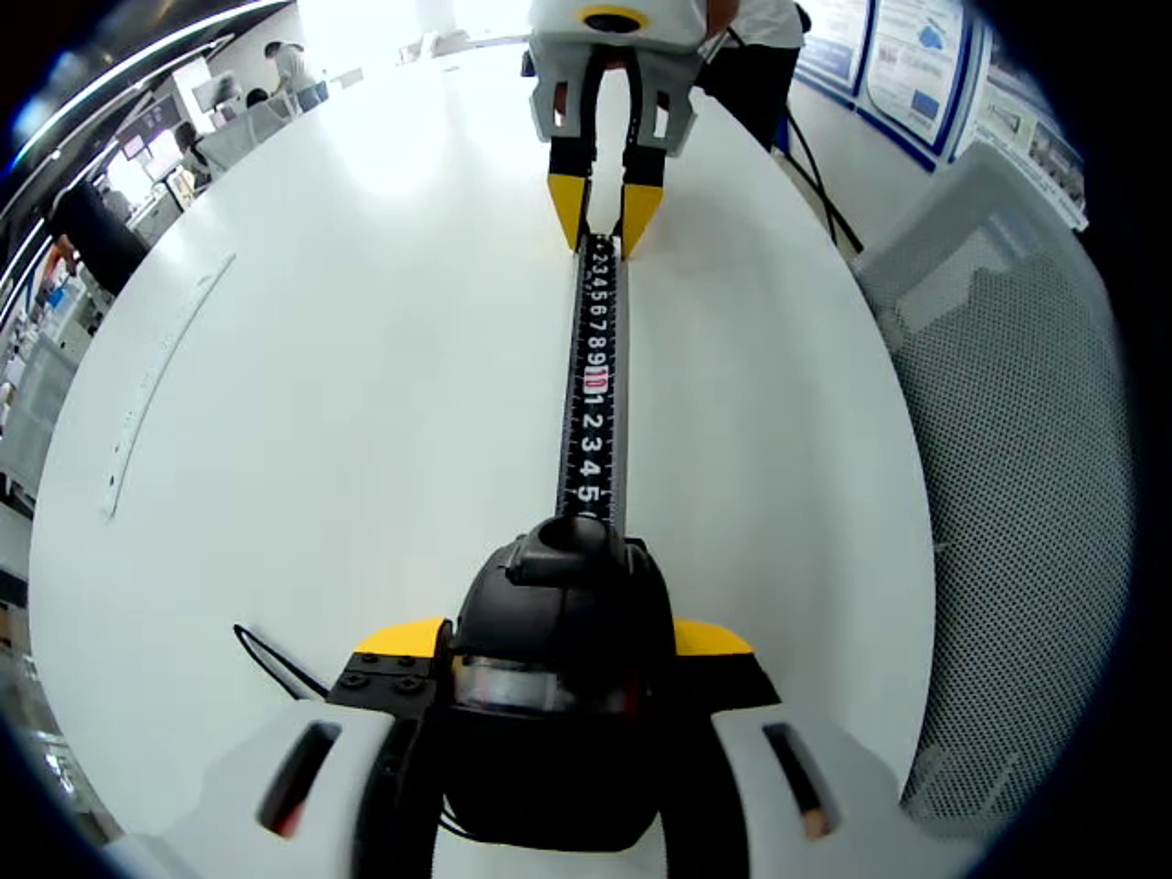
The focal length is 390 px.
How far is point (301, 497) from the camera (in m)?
0.149
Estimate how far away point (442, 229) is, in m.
0.227
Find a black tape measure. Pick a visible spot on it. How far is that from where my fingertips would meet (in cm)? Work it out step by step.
Where the fingertips would meet: pixel (581, 627), depth ~ 11.6 cm
Black tape measure: pixel (592, 480), depth ~ 14.5 cm
Ahead = object depth - fingertip depth = 14.5 - 11.6 = 2.9 cm
Right of the fingertips ~ 0.5 cm
Down from the fingertips ~ -4.5 cm
Total distance = sqrt(ahead**2 + right**2 + down**2) = sqrt(2.9**2 + 0.5**2 + (-4.5)**2) = 5.4 cm
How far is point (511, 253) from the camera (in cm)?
21.1
